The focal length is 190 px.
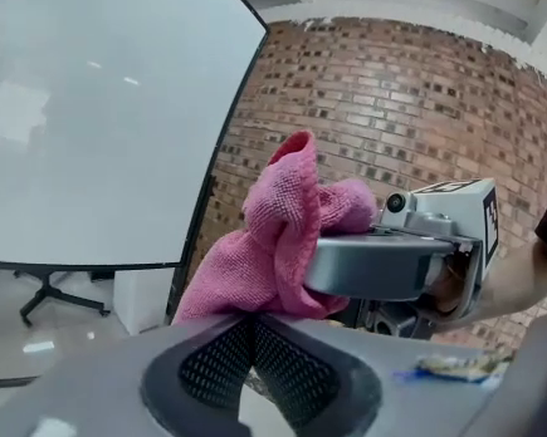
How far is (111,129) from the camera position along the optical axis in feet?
1.03

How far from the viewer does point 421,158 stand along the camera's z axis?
640 mm

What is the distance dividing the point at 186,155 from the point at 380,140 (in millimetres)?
752

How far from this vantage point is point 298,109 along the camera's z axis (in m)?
0.88

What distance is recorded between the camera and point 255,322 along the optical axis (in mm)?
100

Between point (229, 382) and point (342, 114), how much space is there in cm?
96.6

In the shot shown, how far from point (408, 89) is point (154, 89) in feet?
3.19

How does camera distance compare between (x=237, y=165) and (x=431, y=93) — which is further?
(x=237, y=165)

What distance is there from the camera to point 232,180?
1.03 meters

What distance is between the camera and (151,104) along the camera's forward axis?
1.167ft

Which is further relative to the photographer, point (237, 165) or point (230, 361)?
point (237, 165)

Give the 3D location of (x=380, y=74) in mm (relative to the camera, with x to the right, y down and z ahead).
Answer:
(506, -678, 697)

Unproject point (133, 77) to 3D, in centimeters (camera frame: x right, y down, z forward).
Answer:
(-30.2, -30.7, 29.6)

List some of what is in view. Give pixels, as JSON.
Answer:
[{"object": "cloth", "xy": [269, 242]}]

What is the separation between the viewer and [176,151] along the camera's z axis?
0.46 m

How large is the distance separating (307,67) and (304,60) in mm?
54

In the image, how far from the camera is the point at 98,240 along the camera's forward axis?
1.231 ft

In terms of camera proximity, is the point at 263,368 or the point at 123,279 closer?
the point at 263,368
